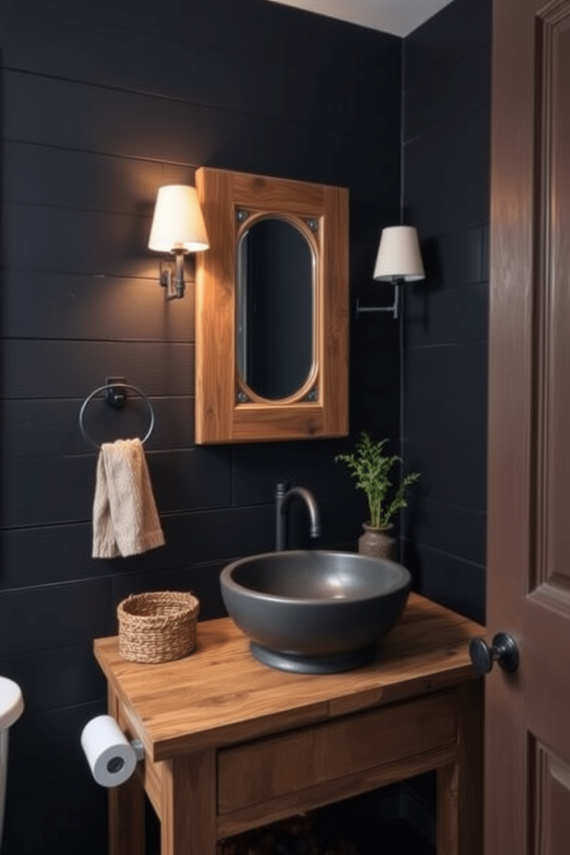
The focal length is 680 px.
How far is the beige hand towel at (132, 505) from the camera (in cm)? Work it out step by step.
Endpoints: (106, 443), (129, 556)
True size ≈ 26.3 cm
Size in pixels = sqrt((129 - 106)^2 + (556 - 443)^2) = 115 px
Distance = focal length * true size / size in pixels = 680 * 26.3 / 115 = 155.5 cm
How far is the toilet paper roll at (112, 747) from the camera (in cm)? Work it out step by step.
Endpoints: (96, 717), (121, 784)
True size ≈ 13.6 cm
Size in pixels = sqrt((121 - 96)^2 + (784 - 717)^2) = 72 px
Distance = focal length * true size / size in pixels = 680 * 13.6 / 72 = 128.4 cm
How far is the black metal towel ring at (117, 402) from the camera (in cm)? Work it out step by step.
Endpoints: (78, 414), (154, 414)
True size ≈ 18.1 cm
Size in pixels = 154 - 78 = 76 px
Distance = focal length * true size / size in pixels = 680 * 18.1 / 76 = 161.9 cm
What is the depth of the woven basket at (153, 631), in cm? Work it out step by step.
Endpoints: (118, 627), (197, 627)
True size ≈ 16.7 cm
Size in pixels = 197 - 118 = 79 px
Distance = focal length * true size / size in pixels = 680 * 16.7 / 79 = 143.7 cm
